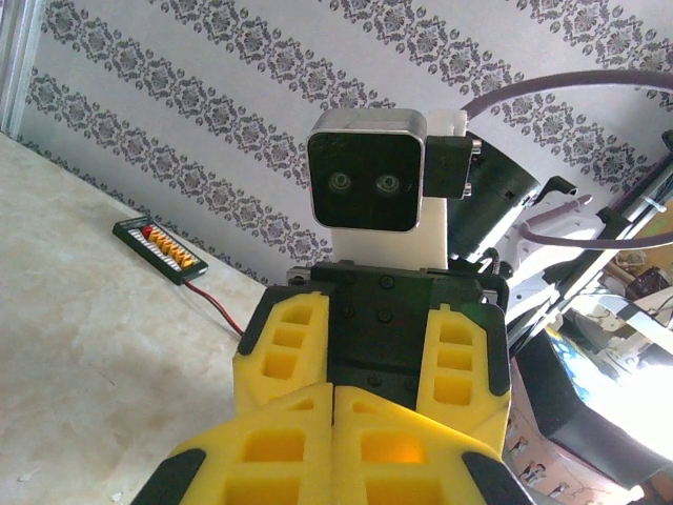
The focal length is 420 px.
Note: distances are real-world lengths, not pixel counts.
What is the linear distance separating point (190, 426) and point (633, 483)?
675 millimetres

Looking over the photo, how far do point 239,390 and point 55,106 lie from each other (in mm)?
841

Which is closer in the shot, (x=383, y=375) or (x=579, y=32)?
(x=383, y=375)

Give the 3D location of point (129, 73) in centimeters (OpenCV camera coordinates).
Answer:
(-34.5, -31.5, 70.7)

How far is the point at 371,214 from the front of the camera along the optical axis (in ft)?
0.531

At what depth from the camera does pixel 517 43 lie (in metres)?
0.610

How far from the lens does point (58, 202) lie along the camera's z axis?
2.071 ft

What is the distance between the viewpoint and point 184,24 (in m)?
0.664

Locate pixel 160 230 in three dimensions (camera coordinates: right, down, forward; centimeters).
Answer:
(-27.7, -4.1, 67.5)

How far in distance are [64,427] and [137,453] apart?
2.75 inches

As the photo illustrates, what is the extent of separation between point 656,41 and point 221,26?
2.139 feet

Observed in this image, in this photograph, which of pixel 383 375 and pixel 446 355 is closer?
pixel 446 355

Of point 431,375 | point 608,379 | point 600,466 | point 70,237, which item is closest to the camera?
point 431,375

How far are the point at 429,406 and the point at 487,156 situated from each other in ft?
0.495

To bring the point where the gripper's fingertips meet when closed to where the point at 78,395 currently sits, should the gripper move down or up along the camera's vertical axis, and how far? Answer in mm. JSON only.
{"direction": "down", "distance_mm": 105}

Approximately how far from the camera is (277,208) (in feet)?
2.507

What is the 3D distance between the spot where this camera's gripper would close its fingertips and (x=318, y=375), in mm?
47

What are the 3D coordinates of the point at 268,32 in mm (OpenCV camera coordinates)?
(-96, -354, 650)

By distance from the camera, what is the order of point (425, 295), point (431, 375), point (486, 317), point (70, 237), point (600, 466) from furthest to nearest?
point (600, 466) > point (70, 237) > point (425, 295) > point (486, 317) > point (431, 375)

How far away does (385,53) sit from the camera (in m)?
0.638

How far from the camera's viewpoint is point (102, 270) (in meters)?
0.565

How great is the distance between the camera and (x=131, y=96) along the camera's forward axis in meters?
0.722

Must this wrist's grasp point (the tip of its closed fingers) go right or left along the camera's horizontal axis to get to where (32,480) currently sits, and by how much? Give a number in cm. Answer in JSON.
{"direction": "left", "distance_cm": 24.5}

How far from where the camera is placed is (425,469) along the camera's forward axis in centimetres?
6.0

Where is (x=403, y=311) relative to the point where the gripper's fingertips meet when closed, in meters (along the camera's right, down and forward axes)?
(0.030, -0.011, 0.078)

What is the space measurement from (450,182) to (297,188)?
0.605 metres

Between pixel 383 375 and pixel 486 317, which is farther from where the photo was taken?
pixel 383 375
